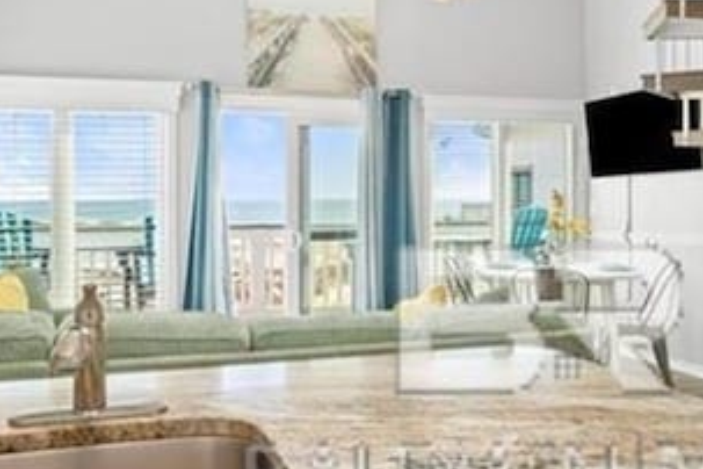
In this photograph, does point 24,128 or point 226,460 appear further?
point 24,128

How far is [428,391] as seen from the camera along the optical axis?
5.60 ft

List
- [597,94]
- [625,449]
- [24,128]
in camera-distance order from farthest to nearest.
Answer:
[597,94], [24,128], [625,449]

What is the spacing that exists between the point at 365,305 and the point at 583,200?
2349 mm

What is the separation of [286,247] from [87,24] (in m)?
2.39

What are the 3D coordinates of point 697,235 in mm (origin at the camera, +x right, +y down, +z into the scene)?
(2557, -4, 6204)

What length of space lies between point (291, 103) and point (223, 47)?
2.34ft

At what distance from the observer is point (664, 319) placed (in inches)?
237

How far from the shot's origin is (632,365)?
6.91 ft

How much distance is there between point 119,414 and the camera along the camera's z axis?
146 centimetres

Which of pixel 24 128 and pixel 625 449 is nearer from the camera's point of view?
pixel 625 449

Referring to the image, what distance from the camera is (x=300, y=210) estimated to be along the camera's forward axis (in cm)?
685

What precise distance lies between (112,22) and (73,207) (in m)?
1.49

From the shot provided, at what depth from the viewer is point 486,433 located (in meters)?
1.41

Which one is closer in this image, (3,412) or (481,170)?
(3,412)

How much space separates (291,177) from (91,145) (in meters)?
1.64

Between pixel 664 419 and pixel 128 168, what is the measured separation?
5404 mm

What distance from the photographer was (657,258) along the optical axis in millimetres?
6340

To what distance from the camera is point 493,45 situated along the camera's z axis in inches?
291

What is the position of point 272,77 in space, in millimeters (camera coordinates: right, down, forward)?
(-661, -1306, 6682)

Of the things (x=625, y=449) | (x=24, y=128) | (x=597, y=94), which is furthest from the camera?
(x=597, y=94)

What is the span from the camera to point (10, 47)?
6006 millimetres

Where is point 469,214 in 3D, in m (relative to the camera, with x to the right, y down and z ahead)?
(1.05, -0.19, 7.41)
